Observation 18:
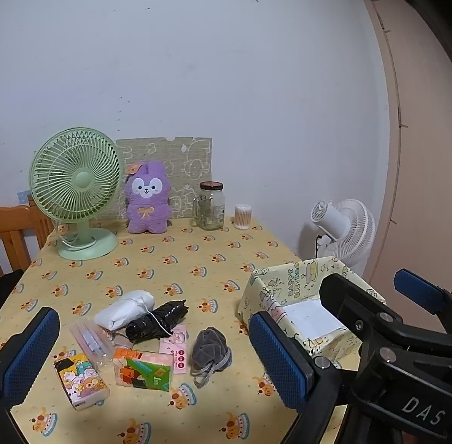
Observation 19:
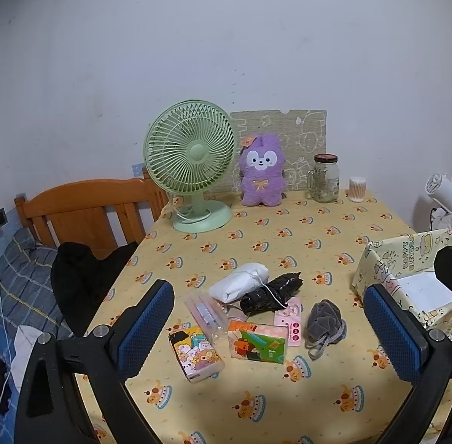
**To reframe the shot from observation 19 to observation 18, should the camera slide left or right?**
Right.

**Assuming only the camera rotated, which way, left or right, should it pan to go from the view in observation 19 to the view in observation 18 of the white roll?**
Right.

